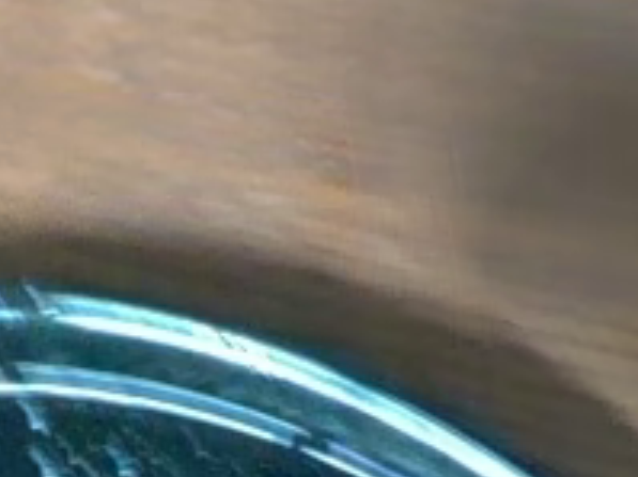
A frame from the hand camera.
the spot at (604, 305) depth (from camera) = 201 mm
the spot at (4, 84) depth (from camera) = 214 mm
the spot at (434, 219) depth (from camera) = 205 mm
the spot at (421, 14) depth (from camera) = 212 mm
